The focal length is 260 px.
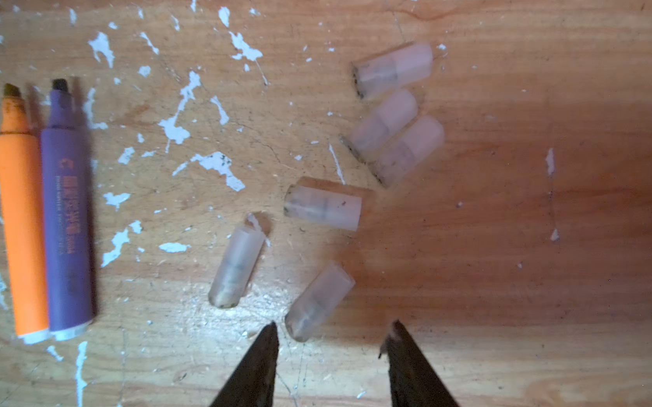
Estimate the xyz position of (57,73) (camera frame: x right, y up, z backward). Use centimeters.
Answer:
(-14.8, 6.8, -14.6)

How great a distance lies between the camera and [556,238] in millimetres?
125

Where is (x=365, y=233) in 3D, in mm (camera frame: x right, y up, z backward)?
(20, -14, -133)

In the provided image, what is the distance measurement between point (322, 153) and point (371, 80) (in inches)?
1.59

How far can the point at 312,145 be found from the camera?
134 mm

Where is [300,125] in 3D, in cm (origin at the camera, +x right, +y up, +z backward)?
(-1.3, 3.8, -13.4)

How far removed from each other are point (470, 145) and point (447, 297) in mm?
72

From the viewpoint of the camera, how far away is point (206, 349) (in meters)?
0.14

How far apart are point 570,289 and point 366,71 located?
13.8 cm

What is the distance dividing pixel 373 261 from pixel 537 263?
79 mm

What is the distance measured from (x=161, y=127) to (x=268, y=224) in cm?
7.6

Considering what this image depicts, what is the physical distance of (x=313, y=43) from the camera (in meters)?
0.13

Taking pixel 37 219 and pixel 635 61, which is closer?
pixel 635 61

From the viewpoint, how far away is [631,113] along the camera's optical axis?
119 mm

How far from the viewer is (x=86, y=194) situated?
0.15 m

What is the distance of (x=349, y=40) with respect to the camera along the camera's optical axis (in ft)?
0.43

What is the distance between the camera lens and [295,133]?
13.4 cm

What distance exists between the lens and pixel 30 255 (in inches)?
5.41

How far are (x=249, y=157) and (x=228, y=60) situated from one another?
50 millimetres
